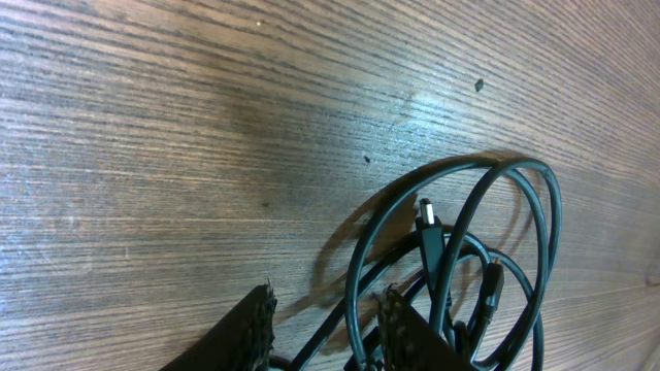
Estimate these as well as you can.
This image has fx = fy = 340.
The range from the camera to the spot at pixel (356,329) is fourteen centimetres.
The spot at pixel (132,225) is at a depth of ten centimetres.
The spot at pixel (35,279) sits ten centimetres from the camera.
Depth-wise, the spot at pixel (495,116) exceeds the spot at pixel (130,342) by four centimetres.
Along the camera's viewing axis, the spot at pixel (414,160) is fifteen centimetres out.
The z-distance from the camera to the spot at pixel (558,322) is thirty-three centimetres.
